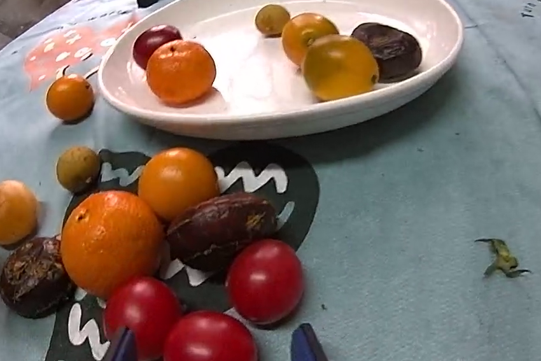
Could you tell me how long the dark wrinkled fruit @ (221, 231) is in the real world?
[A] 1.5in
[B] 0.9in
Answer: A
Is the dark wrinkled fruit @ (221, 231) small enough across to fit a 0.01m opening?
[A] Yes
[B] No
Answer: B
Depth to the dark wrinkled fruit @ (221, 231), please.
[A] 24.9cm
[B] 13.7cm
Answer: B
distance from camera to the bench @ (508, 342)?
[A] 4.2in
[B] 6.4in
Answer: A
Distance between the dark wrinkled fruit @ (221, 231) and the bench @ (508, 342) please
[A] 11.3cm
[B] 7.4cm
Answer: A
